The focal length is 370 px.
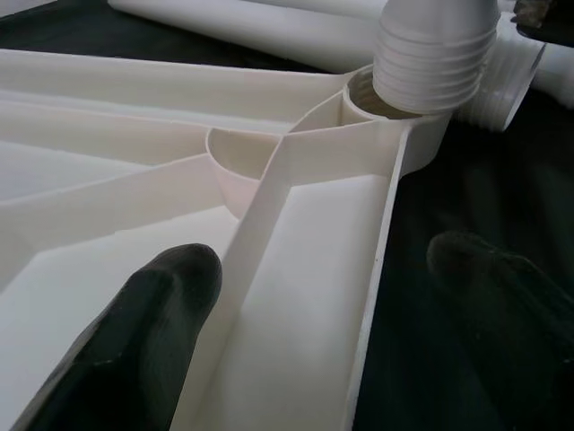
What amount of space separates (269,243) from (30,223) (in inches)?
5.07

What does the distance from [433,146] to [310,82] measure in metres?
0.087

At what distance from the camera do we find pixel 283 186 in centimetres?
19.9

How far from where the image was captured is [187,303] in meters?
0.080

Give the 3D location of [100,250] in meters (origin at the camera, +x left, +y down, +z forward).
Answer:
(0.105, 0.016, 0.196)

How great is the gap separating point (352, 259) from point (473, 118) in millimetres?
133

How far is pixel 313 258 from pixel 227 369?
0.065 m

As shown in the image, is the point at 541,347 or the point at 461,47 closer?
the point at 541,347

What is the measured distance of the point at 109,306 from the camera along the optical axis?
6.7 centimetres

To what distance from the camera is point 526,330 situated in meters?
0.067

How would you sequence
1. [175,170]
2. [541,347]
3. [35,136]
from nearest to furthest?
[541,347]
[175,170]
[35,136]

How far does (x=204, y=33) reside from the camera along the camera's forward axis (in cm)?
34.7

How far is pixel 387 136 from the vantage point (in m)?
0.192

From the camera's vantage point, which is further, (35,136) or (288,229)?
(35,136)

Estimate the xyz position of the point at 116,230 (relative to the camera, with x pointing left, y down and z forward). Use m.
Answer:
(0.099, 0.006, 0.202)

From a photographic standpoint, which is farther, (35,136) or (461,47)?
(35,136)

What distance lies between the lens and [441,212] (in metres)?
0.205

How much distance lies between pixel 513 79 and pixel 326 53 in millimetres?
131

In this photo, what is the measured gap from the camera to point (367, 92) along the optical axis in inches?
8.26

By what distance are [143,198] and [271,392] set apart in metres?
0.120

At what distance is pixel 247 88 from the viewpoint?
0.244 m

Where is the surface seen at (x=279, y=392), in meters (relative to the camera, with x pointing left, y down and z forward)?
(0.005, 0.065, 0.137)

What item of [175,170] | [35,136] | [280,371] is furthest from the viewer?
[35,136]
